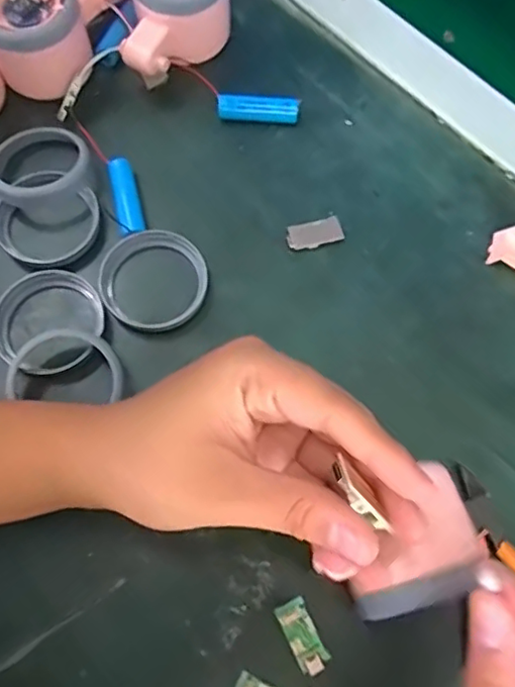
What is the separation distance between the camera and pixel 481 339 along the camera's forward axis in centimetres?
33.0

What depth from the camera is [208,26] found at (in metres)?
0.36

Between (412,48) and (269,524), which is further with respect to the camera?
(412,48)

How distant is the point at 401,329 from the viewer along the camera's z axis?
1.094 feet

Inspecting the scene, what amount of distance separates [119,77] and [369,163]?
0.17 m

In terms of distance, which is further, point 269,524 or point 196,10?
point 196,10

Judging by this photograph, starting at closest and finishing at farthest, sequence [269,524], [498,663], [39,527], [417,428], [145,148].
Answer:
[498,663] < [269,524] < [39,527] < [417,428] < [145,148]

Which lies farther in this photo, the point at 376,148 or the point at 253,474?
the point at 376,148

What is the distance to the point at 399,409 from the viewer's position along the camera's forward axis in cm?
32.1

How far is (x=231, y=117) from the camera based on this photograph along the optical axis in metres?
0.37

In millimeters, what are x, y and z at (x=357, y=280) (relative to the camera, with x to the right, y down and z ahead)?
(58, -36, 342)

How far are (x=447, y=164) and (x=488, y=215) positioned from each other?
4.1 centimetres

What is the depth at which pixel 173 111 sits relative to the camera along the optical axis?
1.243ft

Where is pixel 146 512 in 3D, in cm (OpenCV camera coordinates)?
(-4.1, 6.2, 22.1)

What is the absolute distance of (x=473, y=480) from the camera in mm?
303

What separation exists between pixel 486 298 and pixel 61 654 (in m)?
0.28

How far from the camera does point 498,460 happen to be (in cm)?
31.4

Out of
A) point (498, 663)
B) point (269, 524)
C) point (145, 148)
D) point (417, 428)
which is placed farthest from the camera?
point (145, 148)

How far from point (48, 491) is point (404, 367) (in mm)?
193

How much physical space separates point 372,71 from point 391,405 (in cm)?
22.2

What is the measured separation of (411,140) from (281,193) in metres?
0.09

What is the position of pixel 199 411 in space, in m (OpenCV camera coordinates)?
(-0.020, 0.024, 0.210)

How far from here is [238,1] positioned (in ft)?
1.30
